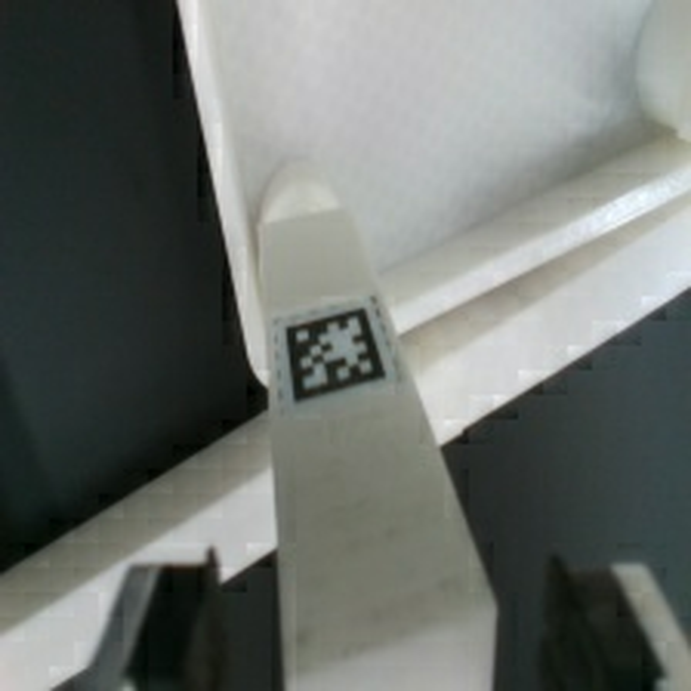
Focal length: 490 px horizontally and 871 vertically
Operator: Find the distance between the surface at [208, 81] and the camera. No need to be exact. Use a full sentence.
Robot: The distance between the lens and the surface at [208, 81] is 16 centimetres.
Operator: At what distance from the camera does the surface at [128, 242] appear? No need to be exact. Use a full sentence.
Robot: The depth of the surface at [128, 242] is 19 centimetres.
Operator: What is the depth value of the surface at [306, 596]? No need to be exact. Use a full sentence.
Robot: In this image, the depth of the surface at [306, 596] is roughly 7 centimetres.
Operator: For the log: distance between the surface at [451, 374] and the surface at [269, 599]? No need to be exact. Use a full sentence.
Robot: The segment joining the surface at [451, 374] and the surface at [269, 599] has a length of 11 centimetres.
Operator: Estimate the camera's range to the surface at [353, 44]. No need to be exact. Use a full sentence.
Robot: In camera coordinates, the surface at [353, 44] has a depth of 19 centimetres.
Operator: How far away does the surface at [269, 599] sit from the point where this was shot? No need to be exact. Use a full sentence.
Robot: Along the camera's viewing axis, the surface at [269, 599] is 24 centimetres out.
